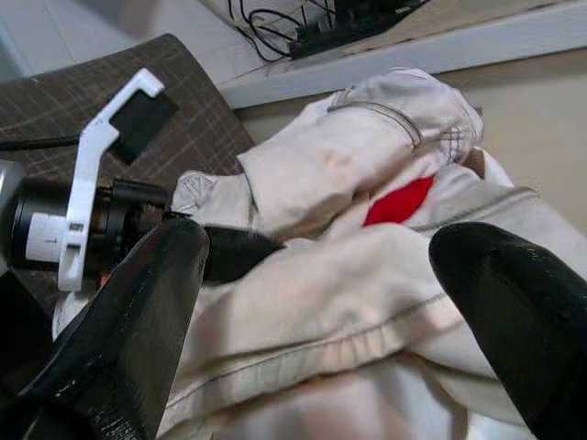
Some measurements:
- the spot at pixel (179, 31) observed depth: 61.0cm.
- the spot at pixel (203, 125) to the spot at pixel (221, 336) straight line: 42.7cm.
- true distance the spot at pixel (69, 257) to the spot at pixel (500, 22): 39.8cm.
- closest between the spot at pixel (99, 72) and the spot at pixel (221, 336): The spot at pixel (221, 336).
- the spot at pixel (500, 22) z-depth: 34.3cm.
